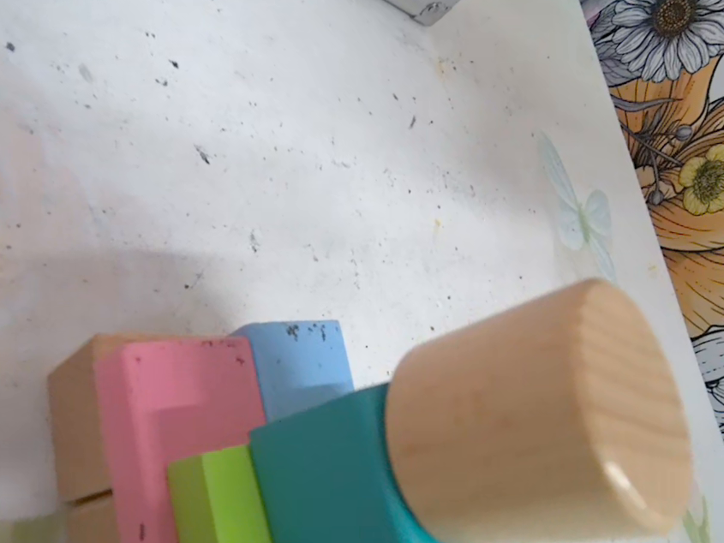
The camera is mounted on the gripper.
Operator: Suppose the light blue brick near <302, 367> and the pink brick near <177, 389> swapped positions. From the camera's view, which side of the light blue brick near <302, 367> would the pink brick near <177, 389> sit on, left or right? Format: JSON
Robot: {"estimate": "right"}
Operator: Were the tan cylinder near <537, 428> and the light blue brick near <302, 367> swapped, would the camera then see the light blue brick near <302, 367> to the right or left of the tan cylinder near <537, 428>? Format: JSON
Robot: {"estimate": "right"}
Operator: After turning the image a quarter turn clockwise, would the tan cylinder near <537, 428> sit below or above the pink brick near <177, 389>? Format: JSON
Robot: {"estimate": "below"}
Operator: If someone denied that the pink brick near <177, 389> is nearer the camera than the tan cylinder near <537, 428>, would they be wrong or right? Format: JSON
Robot: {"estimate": "right"}
